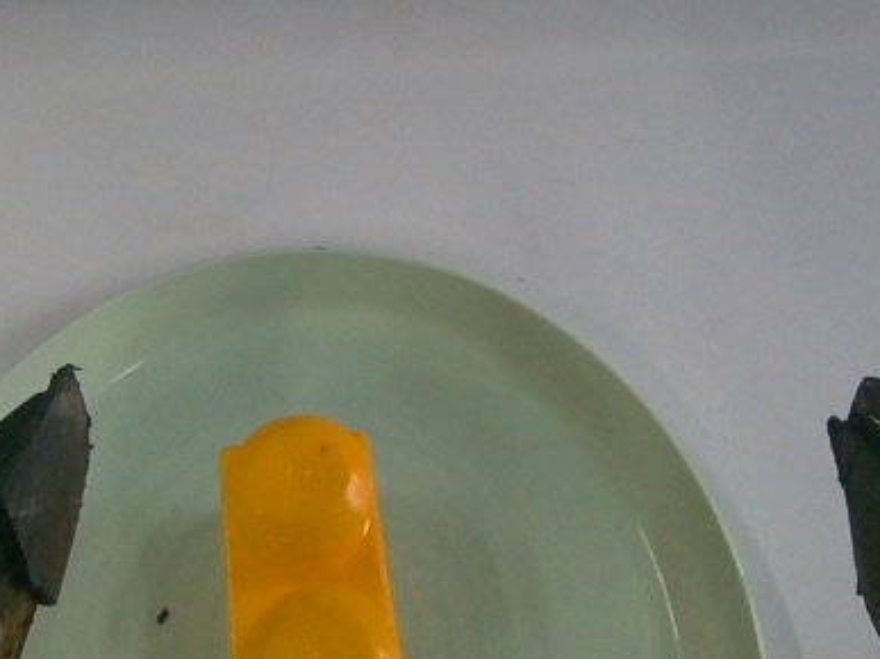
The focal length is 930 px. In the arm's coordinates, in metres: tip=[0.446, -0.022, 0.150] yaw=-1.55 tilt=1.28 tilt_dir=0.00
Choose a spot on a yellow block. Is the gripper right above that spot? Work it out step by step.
Yellow block: pixel (312, 587)
Going straight down, the gripper lands at: (418, 655)
Offset right in the image ≈ -0.018 m
Offset up in the image ≈ 0.008 m
Image right, in the arm's axes = (cos(yaw), sin(yaw)) = (cos(-1.55), sin(-1.55)) = (0.021, -1.000)
Image up, in the arm's axes = (-sin(yaw), cos(yaw)) = (1.000, 0.021)
Move = offset right · image right + offset up · image up = -0.018 · (0.021, -1.000) + 0.008 · (1.000, 0.021) = (0.008, 0.018) m
Target = tip + move = (0.446, -0.022) + (0.008, 0.018) = (0.454, -0.004) m
Length of the move = √(0.008² + 0.018²) = 0.01970 m
Lined up (within 0.02 m)? 0.01970 < 0.02, so yes
